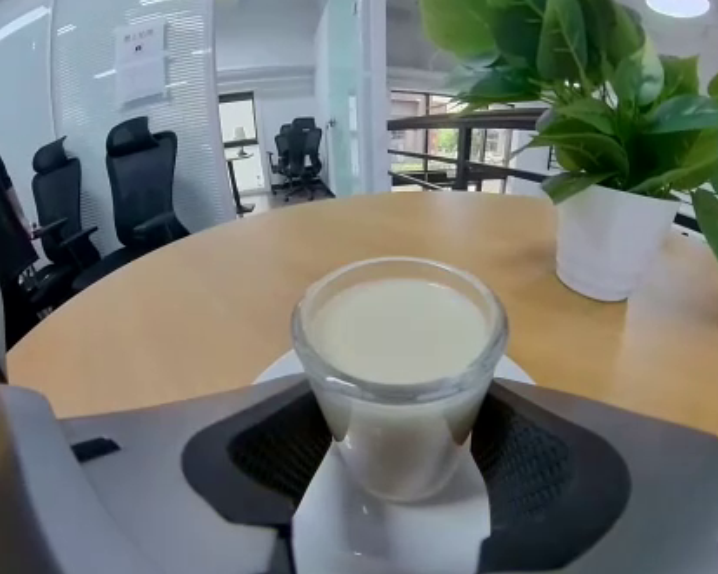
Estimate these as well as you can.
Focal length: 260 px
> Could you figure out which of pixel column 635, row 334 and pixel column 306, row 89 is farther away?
Pixel column 306, row 89
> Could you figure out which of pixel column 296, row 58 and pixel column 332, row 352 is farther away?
Pixel column 296, row 58
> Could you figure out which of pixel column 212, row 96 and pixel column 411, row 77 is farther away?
Pixel column 411, row 77
